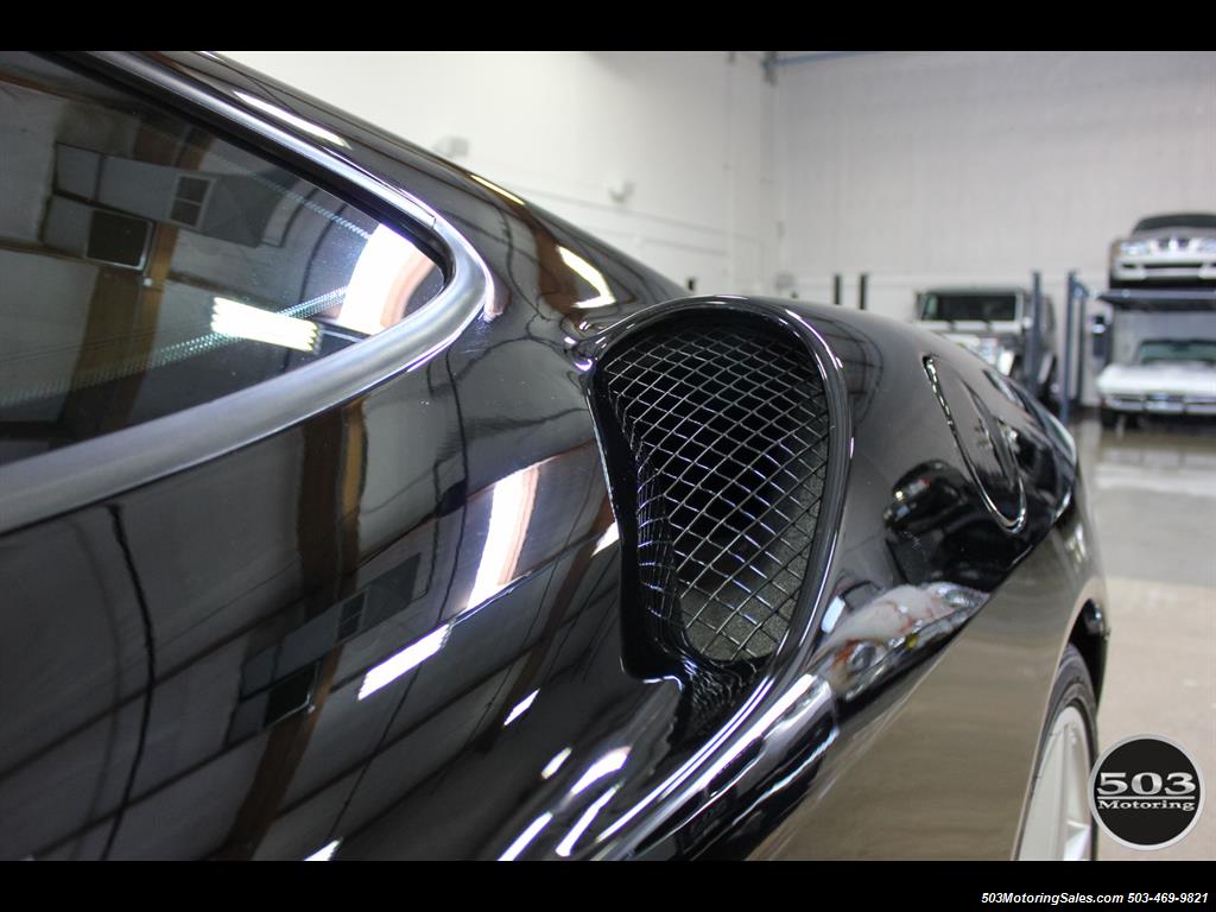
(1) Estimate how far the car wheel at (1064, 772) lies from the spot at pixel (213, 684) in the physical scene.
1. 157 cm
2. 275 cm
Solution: 1. 157 cm
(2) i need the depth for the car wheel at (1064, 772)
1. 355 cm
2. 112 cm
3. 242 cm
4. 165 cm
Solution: 3. 242 cm
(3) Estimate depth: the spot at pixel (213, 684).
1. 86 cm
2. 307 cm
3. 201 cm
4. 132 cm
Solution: 3. 201 cm
